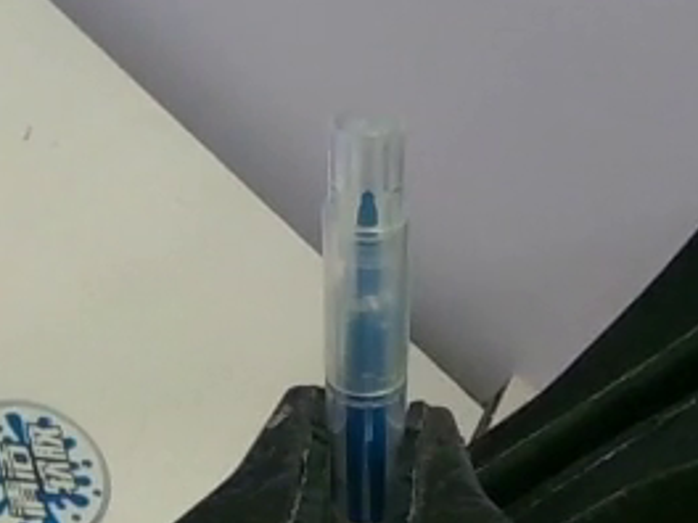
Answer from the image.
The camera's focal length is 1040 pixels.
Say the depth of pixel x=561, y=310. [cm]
Pixel x=561, y=310 sits about 72.4 cm away.
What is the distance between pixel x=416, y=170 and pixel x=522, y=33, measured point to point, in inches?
It's about 4.8 in.
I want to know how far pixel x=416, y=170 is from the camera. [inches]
Its depth is about 28.5 in.
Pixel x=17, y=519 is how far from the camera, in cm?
Maybe 37.4 cm.
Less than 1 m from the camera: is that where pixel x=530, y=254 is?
Yes
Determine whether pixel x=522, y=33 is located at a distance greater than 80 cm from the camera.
No
